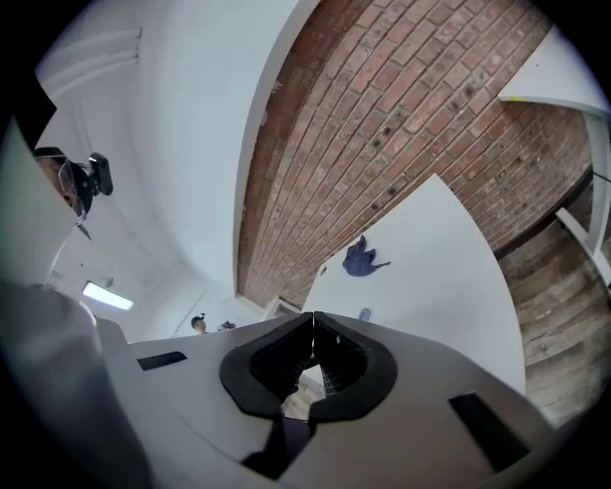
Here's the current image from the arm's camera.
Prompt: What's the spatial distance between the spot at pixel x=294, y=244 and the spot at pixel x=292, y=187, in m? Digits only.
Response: 0.429

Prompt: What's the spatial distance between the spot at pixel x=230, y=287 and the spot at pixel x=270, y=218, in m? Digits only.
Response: 2.105

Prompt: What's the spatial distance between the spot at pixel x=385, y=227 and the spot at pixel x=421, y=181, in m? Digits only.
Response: 0.248

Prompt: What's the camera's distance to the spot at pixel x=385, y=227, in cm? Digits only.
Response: 48.8

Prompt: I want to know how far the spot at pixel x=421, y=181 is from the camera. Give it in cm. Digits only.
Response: 46.0

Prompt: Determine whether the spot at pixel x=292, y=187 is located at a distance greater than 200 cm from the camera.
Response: No

